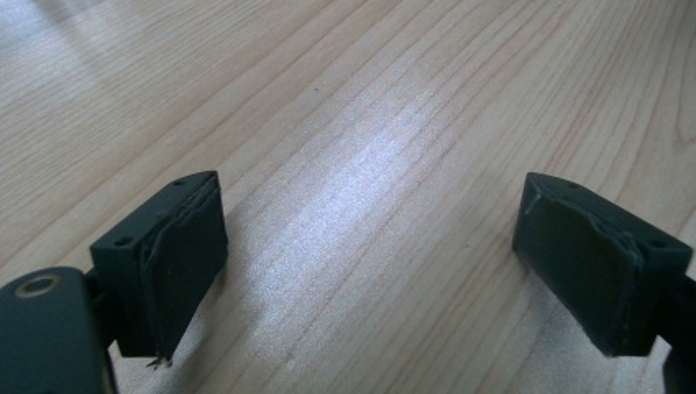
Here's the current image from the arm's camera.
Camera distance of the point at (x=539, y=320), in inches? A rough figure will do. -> roughly 4in
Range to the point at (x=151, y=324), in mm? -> roughly 61mm
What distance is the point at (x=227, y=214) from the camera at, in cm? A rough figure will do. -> roughly 10cm
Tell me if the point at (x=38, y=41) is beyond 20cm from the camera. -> no
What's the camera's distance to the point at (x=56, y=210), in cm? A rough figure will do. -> roughly 10cm
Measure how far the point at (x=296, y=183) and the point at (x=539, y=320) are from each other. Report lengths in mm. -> roughly 77mm
